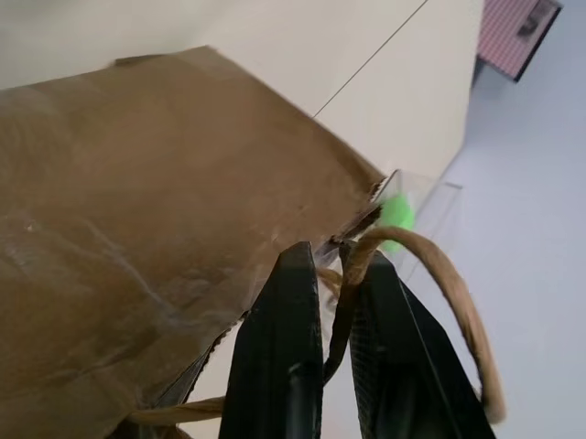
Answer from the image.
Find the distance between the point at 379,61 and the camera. Estimated at 15.2 in.
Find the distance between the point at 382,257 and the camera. Estimated at 3.2 in.
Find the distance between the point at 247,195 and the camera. Estimated at 5.1 in.
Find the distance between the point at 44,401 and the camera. Estimated at 3.1 in.
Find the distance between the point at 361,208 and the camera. Estimated at 5.7 in.
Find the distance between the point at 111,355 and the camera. Estimated at 3.5 in.
